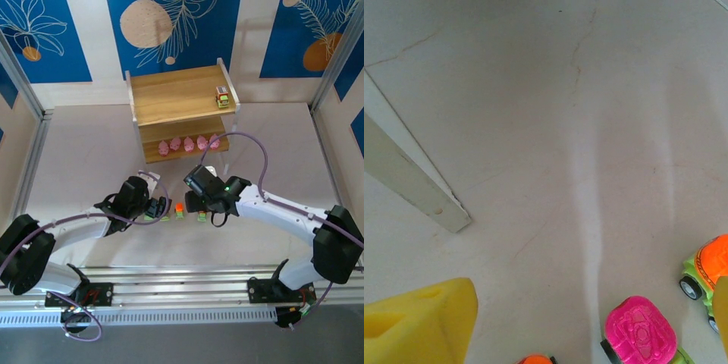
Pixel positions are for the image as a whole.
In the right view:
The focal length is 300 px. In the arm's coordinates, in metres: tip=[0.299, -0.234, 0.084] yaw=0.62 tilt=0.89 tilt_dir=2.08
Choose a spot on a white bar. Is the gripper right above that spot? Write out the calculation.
White bar: pixel (399, 162)
Spot straight below the gripper: (577, 303)
Error right in the image ≈ -0.064 m
Error up in the image ≈ 0.038 m
Image right, in the arm's axes = (cos(yaw), sin(yaw)) = (cos(0.62), sin(0.62)) = (0.814, 0.581)
Image up, in the arm's axes = (-sin(yaw), cos(yaw)) = (-0.581, 0.814)
Move = error right × image right + error up × image up = -0.064 × (0.814, 0.581) + 0.038 × (-0.581, 0.814) = (-0.074, -0.006) m
New position = tip + move = (0.299, -0.234) + (-0.074, -0.006) = (0.225, -0.240) m
Distance to move = √((-0.074)² + (-0.006)²) = 0.074 m
Lined up (within 0.02 m)? 0.074 ≥ 0.02, so no
